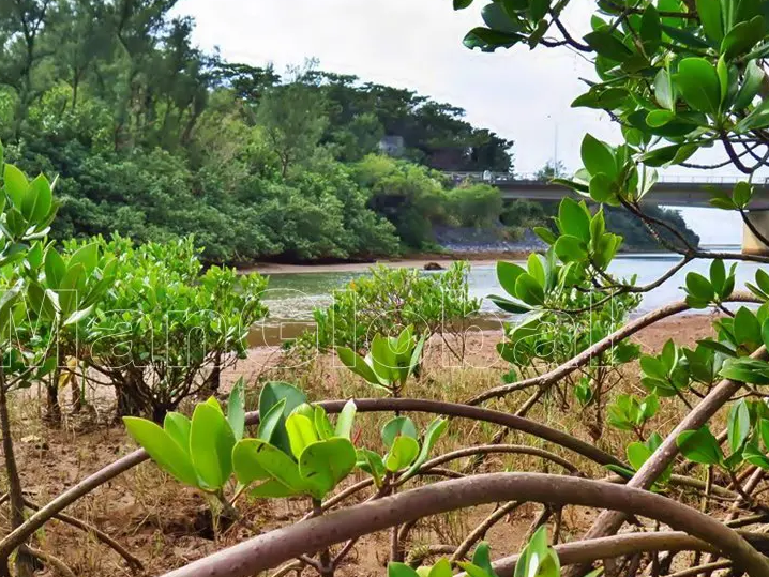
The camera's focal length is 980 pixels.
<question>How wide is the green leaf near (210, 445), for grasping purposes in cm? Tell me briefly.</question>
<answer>About 4 cm across.</answer>
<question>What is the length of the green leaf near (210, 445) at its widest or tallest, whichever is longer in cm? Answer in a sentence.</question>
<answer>It comes to about 9 cm.</answer>
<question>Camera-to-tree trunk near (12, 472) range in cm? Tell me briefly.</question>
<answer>198 cm, roughly.</answer>
